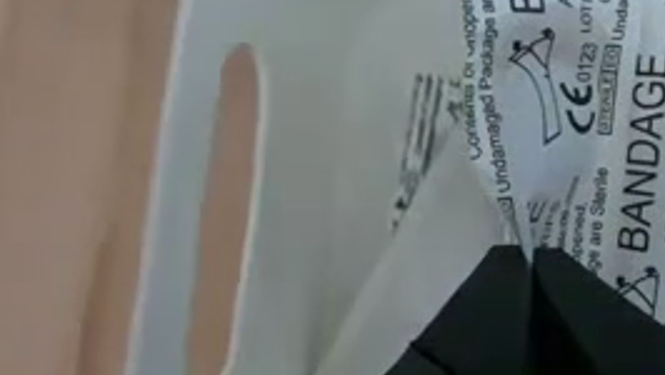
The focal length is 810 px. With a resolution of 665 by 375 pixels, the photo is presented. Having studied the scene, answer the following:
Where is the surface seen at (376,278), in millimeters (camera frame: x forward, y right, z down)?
(172, 10, 19)

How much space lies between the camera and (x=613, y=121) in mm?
108

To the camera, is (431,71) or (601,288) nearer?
(601,288)

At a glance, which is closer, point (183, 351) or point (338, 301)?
point (183, 351)

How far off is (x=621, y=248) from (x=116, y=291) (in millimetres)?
128

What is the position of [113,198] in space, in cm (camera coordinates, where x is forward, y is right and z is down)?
(20.2, -5.1, 0.2)

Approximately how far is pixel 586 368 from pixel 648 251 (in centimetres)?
4.4

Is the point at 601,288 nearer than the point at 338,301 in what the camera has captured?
Yes

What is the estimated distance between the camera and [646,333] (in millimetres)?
76

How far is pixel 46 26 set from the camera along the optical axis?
20.9 centimetres

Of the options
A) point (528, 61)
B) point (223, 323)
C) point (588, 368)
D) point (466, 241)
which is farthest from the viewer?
point (223, 323)

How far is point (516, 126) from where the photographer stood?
0.110 meters

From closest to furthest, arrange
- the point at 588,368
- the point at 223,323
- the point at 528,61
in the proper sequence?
the point at 588,368
the point at 528,61
the point at 223,323

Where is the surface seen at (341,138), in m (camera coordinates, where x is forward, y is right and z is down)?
(0.189, 0.003, -0.011)

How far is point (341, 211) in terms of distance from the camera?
0.188 m

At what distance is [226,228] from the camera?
196mm

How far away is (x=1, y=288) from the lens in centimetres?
20.5

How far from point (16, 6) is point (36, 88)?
22 mm

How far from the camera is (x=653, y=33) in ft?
0.350

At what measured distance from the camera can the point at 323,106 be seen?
18.2cm

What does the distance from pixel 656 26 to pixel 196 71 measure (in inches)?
2.58

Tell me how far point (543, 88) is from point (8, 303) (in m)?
0.147
